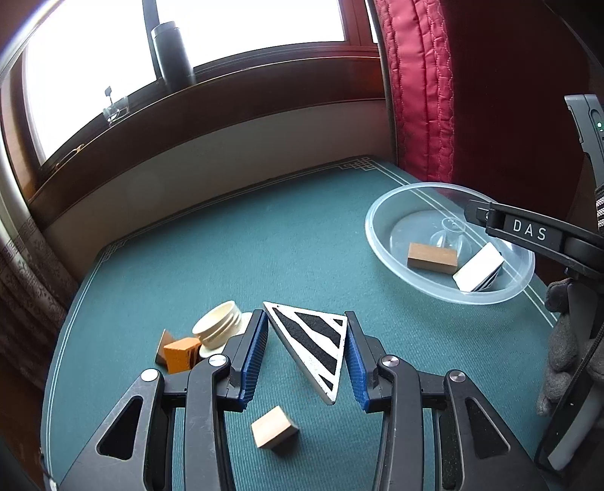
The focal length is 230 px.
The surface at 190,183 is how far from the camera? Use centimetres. 47.1
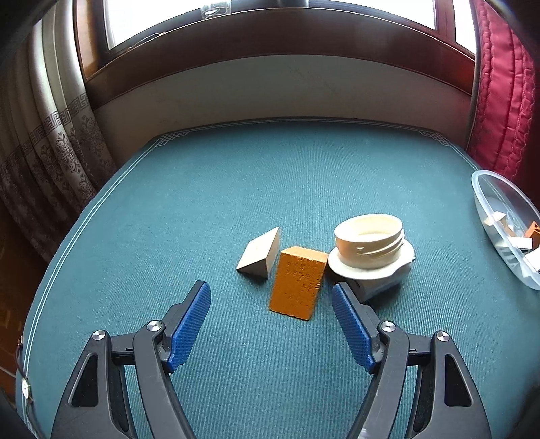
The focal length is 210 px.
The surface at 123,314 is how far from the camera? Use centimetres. 13.6
